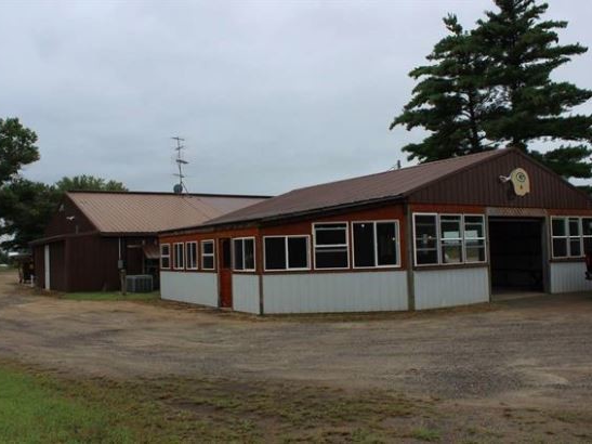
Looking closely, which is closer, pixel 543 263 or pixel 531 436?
pixel 531 436

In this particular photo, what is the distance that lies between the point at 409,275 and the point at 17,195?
174 feet

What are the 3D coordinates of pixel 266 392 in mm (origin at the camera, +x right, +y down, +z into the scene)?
(-374, 2182, 8315)

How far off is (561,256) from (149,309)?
1414cm

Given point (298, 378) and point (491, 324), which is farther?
point (491, 324)

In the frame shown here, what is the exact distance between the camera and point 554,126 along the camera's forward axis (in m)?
31.6

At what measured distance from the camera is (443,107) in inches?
1361

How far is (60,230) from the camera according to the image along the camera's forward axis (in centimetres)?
3931

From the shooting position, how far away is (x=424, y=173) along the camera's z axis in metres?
20.6

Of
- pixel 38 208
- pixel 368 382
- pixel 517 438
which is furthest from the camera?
pixel 38 208

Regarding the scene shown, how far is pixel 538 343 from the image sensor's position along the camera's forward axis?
11.9 metres

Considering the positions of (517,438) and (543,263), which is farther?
(543,263)

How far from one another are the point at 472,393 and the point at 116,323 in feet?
40.0

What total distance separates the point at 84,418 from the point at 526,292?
1847cm

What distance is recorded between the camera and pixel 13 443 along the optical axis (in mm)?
5816

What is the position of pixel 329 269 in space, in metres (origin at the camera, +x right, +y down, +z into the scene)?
(0.93, 1.30, 17.97)

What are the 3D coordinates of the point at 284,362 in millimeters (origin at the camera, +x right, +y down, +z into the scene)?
(-199, 2333, 10818)

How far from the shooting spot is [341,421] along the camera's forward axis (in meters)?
6.77

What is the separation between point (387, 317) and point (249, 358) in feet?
21.7

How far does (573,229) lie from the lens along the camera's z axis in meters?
22.9

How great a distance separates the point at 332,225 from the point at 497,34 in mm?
20374

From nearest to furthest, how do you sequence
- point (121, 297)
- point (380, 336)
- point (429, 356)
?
point (429, 356), point (380, 336), point (121, 297)

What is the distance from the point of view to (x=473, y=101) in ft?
112
